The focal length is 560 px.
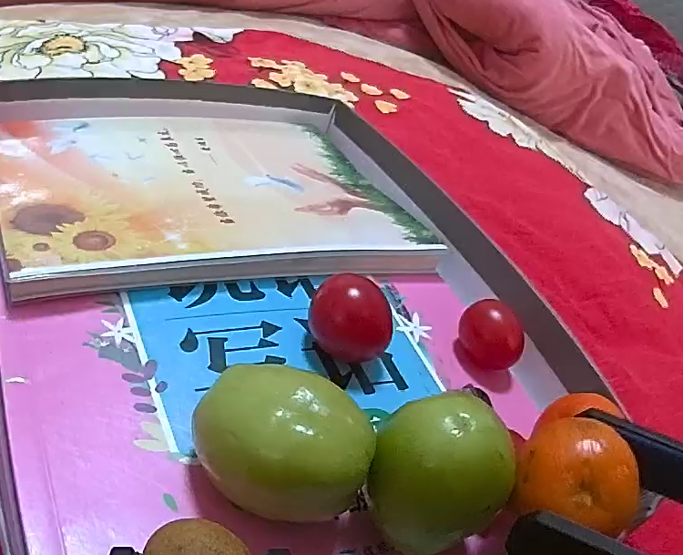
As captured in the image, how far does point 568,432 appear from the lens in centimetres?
15.5

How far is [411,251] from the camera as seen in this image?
0.267 m

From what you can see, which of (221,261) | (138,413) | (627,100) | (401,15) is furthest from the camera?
(401,15)

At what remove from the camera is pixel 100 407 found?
151 mm

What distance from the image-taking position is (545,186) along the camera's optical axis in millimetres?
444

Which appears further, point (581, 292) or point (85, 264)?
point (581, 292)

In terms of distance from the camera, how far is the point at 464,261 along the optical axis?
28.7 cm

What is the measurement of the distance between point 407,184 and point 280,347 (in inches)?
6.20

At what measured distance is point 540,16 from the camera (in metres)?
0.623

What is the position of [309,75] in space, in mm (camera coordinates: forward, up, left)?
(442, 167, 18)

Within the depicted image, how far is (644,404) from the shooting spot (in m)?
0.281

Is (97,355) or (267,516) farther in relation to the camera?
(97,355)

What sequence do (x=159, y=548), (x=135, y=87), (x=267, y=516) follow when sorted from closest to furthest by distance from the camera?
(x=159, y=548)
(x=267, y=516)
(x=135, y=87)

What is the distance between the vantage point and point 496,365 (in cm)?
23.5

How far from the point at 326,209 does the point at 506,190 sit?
18.4 cm

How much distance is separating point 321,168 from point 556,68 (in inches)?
19.47

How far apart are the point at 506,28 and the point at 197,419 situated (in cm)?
66.9

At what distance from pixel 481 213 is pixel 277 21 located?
1.482 ft

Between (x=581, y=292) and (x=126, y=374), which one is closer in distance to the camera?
(x=126, y=374)

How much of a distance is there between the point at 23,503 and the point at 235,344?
9.2 cm

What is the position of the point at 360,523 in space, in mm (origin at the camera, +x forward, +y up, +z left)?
(154, -71, -7)

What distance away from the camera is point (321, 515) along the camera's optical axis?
0.132m

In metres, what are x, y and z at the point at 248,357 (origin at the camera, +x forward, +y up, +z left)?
(0.189, -0.027, 0.032)
